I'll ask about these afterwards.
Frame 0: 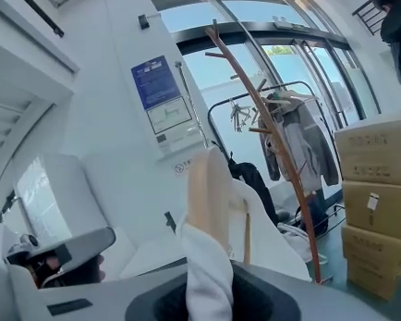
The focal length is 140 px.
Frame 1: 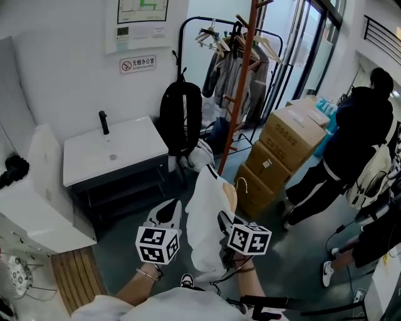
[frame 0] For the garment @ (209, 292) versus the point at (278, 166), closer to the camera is the garment @ (209, 292).
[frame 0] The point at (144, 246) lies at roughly 36.0 inches from the camera.
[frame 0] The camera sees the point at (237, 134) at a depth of 52.3 inches.
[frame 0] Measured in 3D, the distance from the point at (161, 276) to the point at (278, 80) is 73.9 inches.
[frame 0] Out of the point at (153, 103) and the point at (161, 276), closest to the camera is the point at (161, 276).
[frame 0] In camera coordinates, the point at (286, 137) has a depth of 39.7 inches.
